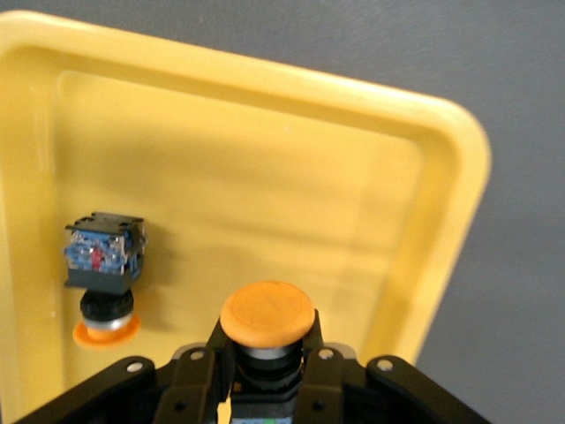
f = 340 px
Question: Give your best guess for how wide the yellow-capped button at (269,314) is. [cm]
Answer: 3.7

